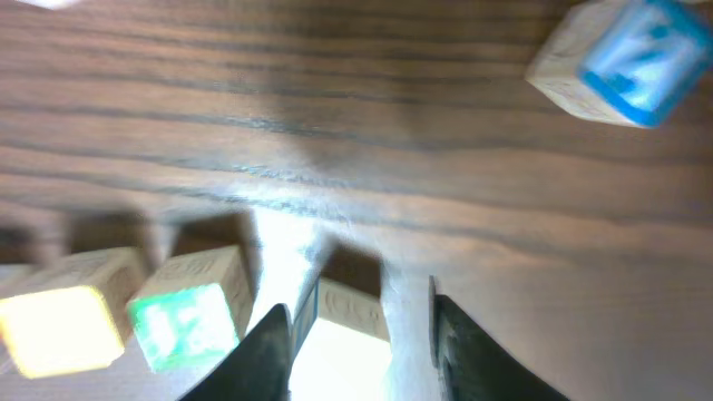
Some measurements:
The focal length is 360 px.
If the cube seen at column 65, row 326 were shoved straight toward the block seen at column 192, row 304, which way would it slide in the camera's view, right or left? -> right
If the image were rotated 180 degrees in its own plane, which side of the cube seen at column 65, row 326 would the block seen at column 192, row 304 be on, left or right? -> left
